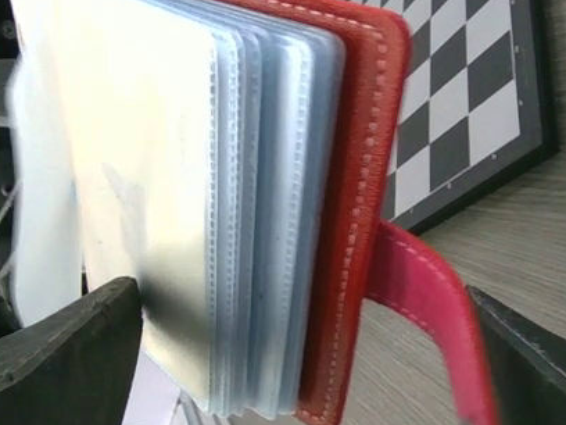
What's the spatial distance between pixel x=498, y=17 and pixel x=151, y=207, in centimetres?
27.6
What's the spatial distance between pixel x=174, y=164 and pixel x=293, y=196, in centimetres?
2.5
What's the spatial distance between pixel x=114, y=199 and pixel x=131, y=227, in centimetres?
0.8
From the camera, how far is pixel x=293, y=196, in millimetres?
110
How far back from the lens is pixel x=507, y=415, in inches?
4.3
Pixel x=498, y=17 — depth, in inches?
13.2
